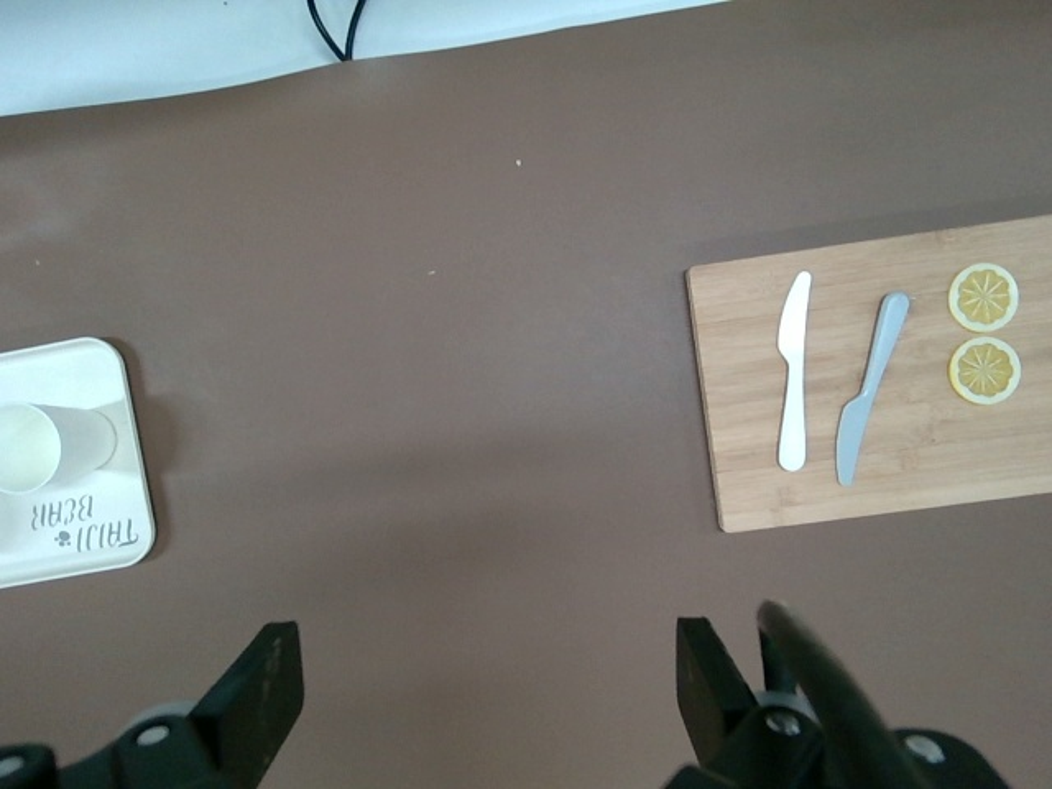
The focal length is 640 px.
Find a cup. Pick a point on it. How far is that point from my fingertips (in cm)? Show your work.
Where the fingertips would meet: at (488, 628), depth ~ 16.4 cm
Cup: at (41, 444), depth ~ 55.1 cm
Forward = object depth - fingertip depth = 55.1 - 16.4 = 38.7 cm
Right of the fingertips ~ -41.7 cm
Down from the fingertips ~ -1.8 cm
Distance = sqrt(forward**2 + right**2 + down**2) = sqrt(38.7**2 + (-41.7)**2 + (-1.8)**2) = 56.9 cm
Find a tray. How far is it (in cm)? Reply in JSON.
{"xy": [99, 526], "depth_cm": 60.2}
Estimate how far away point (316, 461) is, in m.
0.594
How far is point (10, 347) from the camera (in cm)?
61.0
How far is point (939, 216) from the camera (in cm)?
55.8
